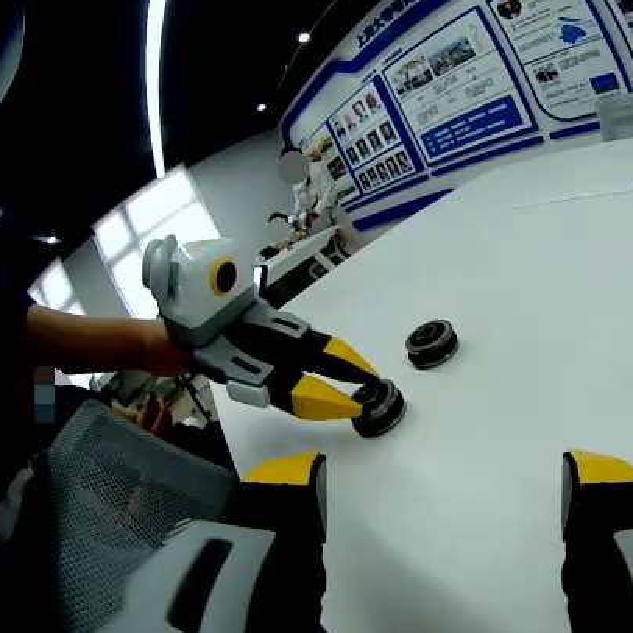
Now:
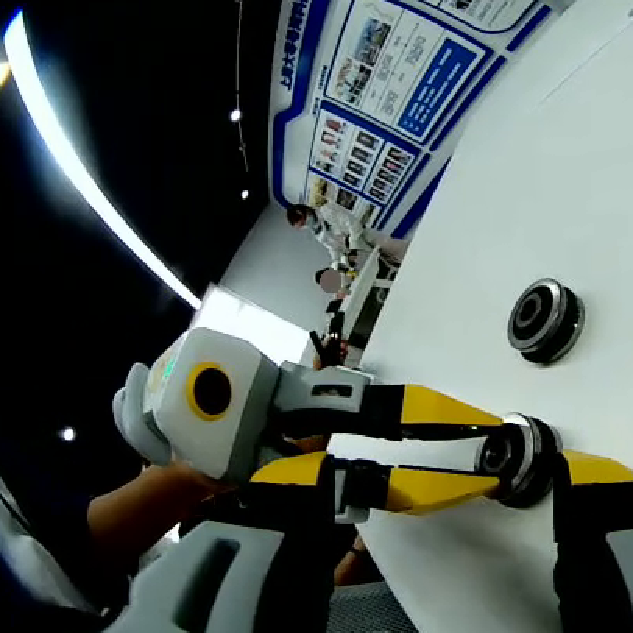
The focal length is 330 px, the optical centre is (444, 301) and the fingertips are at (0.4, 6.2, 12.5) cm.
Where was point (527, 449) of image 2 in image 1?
[386, 399]
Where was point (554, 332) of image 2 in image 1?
[432, 351]
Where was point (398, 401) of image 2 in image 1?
[324, 342]
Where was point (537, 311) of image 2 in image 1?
[430, 334]
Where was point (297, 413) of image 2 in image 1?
[252, 326]
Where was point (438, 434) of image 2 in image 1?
[338, 372]
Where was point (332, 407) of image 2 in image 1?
[281, 331]
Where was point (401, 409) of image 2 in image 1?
[325, 346]
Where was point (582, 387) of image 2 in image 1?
[432, 387]
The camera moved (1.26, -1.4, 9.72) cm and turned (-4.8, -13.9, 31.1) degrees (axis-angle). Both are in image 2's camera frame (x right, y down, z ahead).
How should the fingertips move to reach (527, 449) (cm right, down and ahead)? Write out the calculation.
Same point in image 1: (386, 399)
Lens distortion: noticeable, but triangulation still works here
Corrected for the turn = (386, 399) rotated by (4.8, 13.9, -31.1) degrees = (514, 366)
Disparity in y = 366 - 449 = -83 px
Pixels from centre = 366 - 301 = 65 px
Depth = (focal length * move down - pixels from centre * move ahead) / disparity = (330 * (-1.4) - 65 * 9.72) / (-83) = (-462 - 631.8) / (-83) = -1093.8 / (-83) = 13.2 cm
Right of the camera ~ 3.6 cm
Down from the camera ~ 6.4 cm
From the fingertips = (right, down, depth) - fingertips = (3.6, 6.4, 13.2) - (0.4, 6.2, 12.5) = (3.2, 0.2, 0.7) cm
Between the fingers? maybe
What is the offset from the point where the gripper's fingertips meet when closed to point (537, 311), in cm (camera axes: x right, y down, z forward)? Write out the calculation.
Same point in image 1: (430, 334)
Lens distortion: small
Corrected for the turn = (430, 334) rotated by (4.8, 13.9, -31.1) degrees = (519, 289)
Disparity in y = 289 - 311 = -22 px
Pixels from centre = 289 - 301 = -12 px
Depth = (focal length * move down - pixels from centre * move ahead) / disparity = (330 * (-1.4) - (-12) * 9.72) / (-22) = (-462 - (-116.64)) / (-22) = -345.36 / (-22) = 15.7 cm
Right of the camera = (x - centre x) * depth / focal length = (537 - 444) * 15.7 / 330 = 4.4 cm
Down from the camera = (y - centre y) * depth / focal length = (311 - 301) * 15.7 / 330 = 0.5 cm
From the fingertips = (right, down, depth) - fingertips = (4.4, 0.5, 15.7) - (0.4, 6.2, 12.5) = (4.0, -5.7, 3.2) cm
Between the fingers? no
